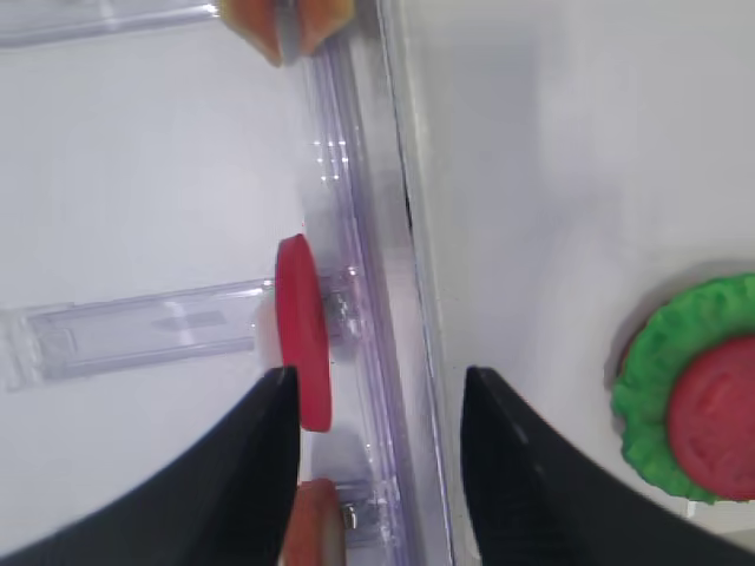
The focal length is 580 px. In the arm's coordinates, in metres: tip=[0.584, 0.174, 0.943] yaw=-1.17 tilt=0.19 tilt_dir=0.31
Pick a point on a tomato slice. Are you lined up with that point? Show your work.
Tomato slice: at (301, 331)
Spot straight below the gripper: (372, 255)
Gap right in the image ≈ -0.026 m
Gap up in the image ≈ -0.014 m
Image right, in the arm's axes = (cos(yaw), sin(yaw)) = (cos(-1.17), sin(-1.17)) = (0.390, -0.921)
Image up, in the arm's axes = (-sin(yaw), cos(yaw)) = (0.921, 0.390)
Move = gap right × image right + gap up × image up = -0.026 × (0.390, -0.921) + (-0.014) × (0.921, 0.390) = (-0.023, 0.018) m
Goal = tip + move = (0.584, 0.174) + (-0.023, 0.018) = (0.561, 0.192) m
Distance to move = √((-0.023)² + 0.018²) = 0.029 m
Lined up (within 0.02 m)? 0.029 ≥ 0.02, so no
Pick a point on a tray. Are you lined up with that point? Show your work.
Tray: at (532, 176)
Spot straight below the gripper: (372, 255)
Gap right in the image ≈ 0.075 m
Gap up in the image ≈ 0.038 m
Image right, in the arm's axes = (cos(yaw), sin(yaw)) = (cos(-1.17), sin(-1.17)) = (0.390, -0.921)
Image up, in the arm's axes = (-sin(yaw), cos(yaw)) = (0.921, 0.390)
Move = gap right × image right + gap up × image up = 0.075 × (0.390, -0.921) + 0.038 × (0.921, 0.390) = (0.064, -0.054) m
Goal = tip + move = (0.584, 0.174) + (0.064, -0.054) = (0.648, 0.120) m
Distance to move = √(0.064² + (-0.054)²) = 0.084 m
Lined up (within 0.02 m)? 0.084 ≥ 0.02, so no
